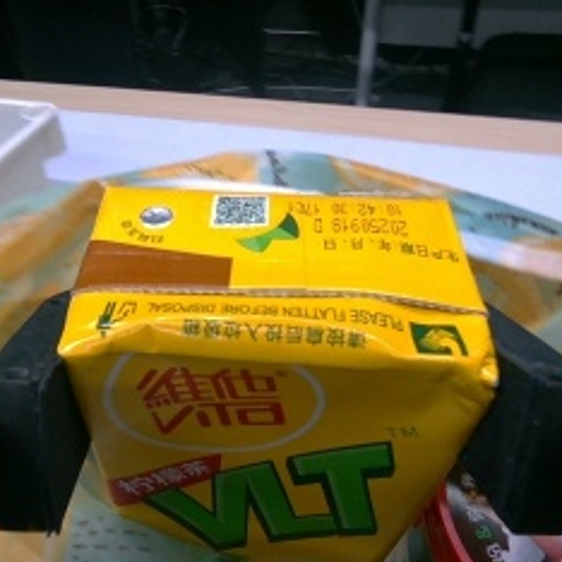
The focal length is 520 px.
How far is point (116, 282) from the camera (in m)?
0.08
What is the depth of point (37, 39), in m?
1.49
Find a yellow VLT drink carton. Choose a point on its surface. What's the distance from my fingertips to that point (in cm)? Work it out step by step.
Where the fingertips would meet: pixel (255, 318), depth ≈ 11.2 cm
Yellow VLT drink carton: pixel (277, 354), depth ≈ 7.1 cm
Ahead = object depth - fingertip depth = 7.1 - 11.2 = -4.1 cm
Right of the fingertips ≈ 0.0 cm
Down from the fingertips ≈ 0.3 cm
Straight-line distance = √(ahead² + right² + down²) = √((-4.1)² + 0.0² + 0.3²) = 4.1 cm
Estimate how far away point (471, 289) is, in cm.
7.8
